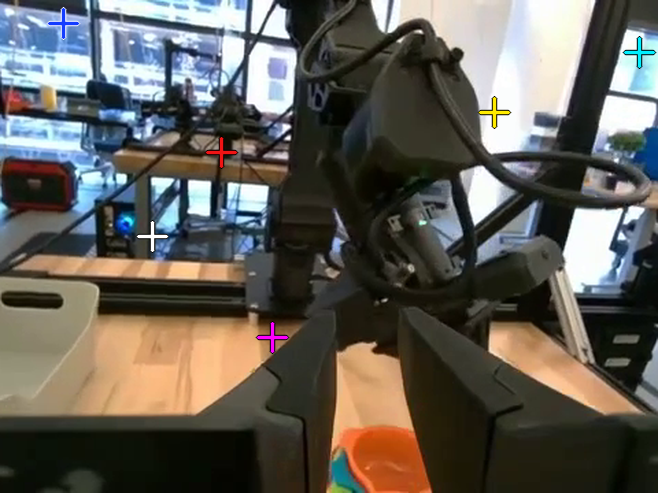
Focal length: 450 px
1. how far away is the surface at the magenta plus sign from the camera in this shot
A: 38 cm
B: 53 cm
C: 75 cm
B: 53 cm
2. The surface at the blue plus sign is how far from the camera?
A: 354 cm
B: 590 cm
A: 354 cm
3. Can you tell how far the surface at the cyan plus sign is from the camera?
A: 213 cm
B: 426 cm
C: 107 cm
B: 426 cm
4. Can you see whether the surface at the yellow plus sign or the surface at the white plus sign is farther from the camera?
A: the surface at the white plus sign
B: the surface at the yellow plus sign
B: the surface at the yellow plus sign
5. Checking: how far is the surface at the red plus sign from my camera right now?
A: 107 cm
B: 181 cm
B: 181 cm
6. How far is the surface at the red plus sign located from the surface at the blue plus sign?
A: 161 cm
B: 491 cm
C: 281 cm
C: 281 cm
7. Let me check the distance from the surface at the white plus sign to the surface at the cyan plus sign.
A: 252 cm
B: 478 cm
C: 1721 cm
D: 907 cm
B: 478 cm
